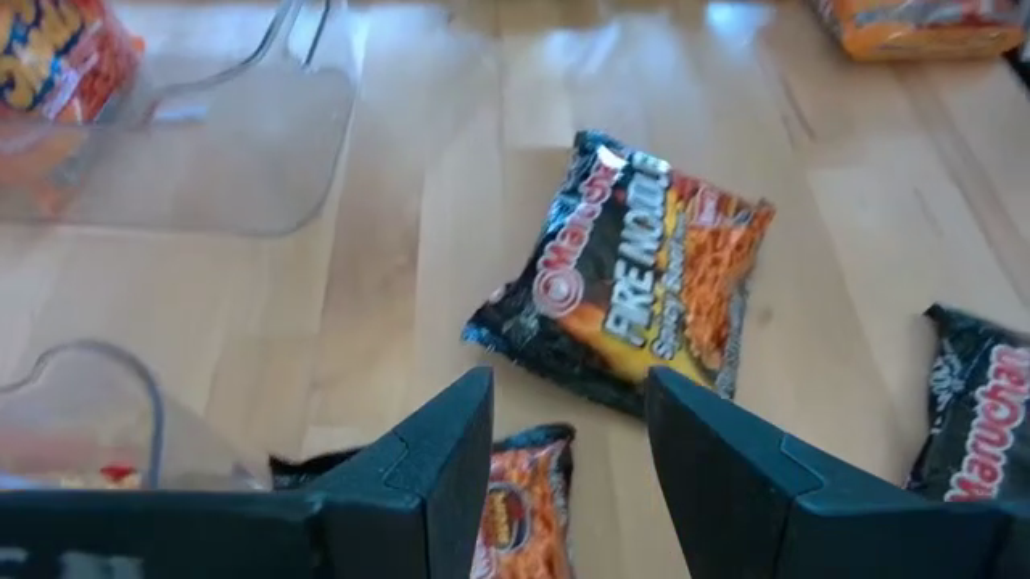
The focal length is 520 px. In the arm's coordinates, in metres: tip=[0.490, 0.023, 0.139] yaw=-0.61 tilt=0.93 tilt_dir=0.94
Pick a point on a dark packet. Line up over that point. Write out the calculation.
Dark packet: at (523, 499)
Going straight down, the gripper lands at: (539, 497)
Gap right in the image ~ -0.006 m
Gap up in the image ~ 0.000 m
Image right, in the arm's axes = (cos(yaw), sin(yaw)) = (cos(-0.61), sin(-0.61)) = (0.820, -0.573)
Image up, in the arm's axes = (-sin(yaw), cos(yaw)) = (0.573, 0.820)
Move = gap right * image right + gap up * image up = -0.006 * (0.820, -0.573) + 0.000 * (0.573, 0.820) = (-0.005, 0.003) m
Goal = tip + move = (0.490, 0.023) + (-0.005, 0.003) = (0.485, 0.026) m
Distance to move = sqrt((-0.005)**2 + 0.003**2) = 0.006 m
Lined up before moving (within 0.02 m)? 0.006 < 0.02, so yes
